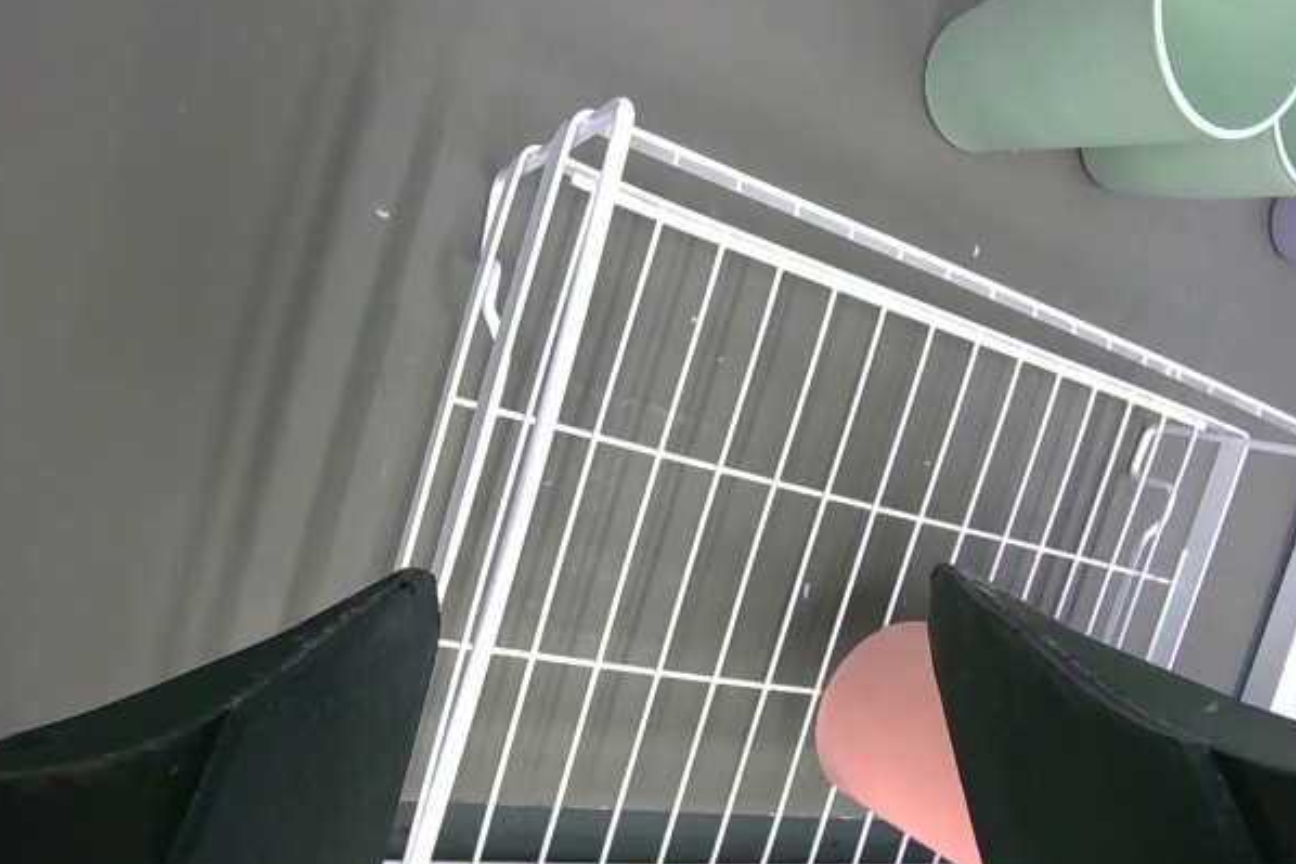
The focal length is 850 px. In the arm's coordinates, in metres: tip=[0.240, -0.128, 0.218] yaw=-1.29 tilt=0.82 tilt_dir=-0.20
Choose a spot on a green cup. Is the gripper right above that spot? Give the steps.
Green cup: at (1104, 53)
Where the gripper would land: (458, 450)
Gap right in the image: about 0.206 m
Gap up in the image: about 0.139 m
Image right, in the arm's axes = (cos(yaw), sin(yaw)) = (cos(-1.29), sin(-1.29)) = (0.277, -0.961)
Image up, in the arm's axes = (-sin(yaw), cos(yaw)) = (0.961, 0.277)
Move = gap right * image right + gap up * image up = 0.206 * (0.277, -0.961) + 0.139 * (0.961, 0.277) = (0.191, -0.159) m
New position = tip + move = (0.240, -0.128) + (0.191, -0.159) = (0.431, -0.287) m
Length of the move = sqrt(0.191^2 + (-0.159)^2) = 0.249 m
Lined up (within 0.02 m)? 0.249 >= 0.02, so no
